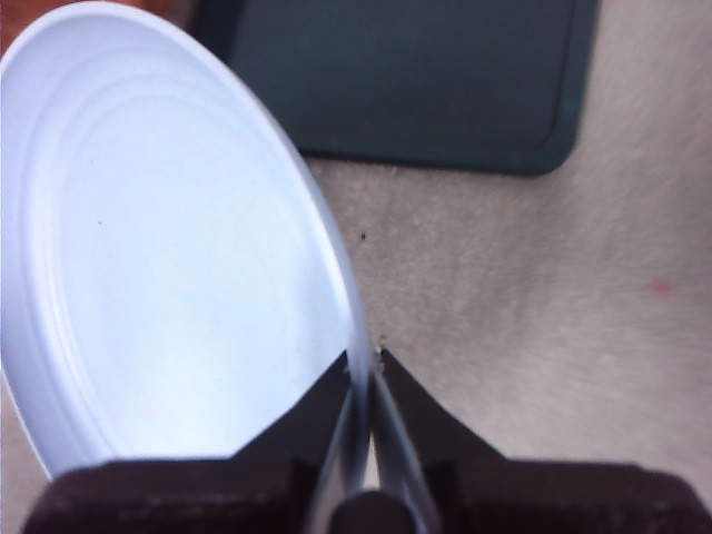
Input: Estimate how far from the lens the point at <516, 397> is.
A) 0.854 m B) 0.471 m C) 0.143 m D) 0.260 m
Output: D)
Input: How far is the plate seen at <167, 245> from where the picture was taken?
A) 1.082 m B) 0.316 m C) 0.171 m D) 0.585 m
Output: C)
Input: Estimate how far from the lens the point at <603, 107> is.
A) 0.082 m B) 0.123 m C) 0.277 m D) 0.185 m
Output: C)
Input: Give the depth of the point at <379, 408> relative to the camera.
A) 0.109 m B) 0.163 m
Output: A)
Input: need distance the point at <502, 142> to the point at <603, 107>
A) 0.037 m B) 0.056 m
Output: B)
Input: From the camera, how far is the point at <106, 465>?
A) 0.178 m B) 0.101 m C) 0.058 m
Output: C)
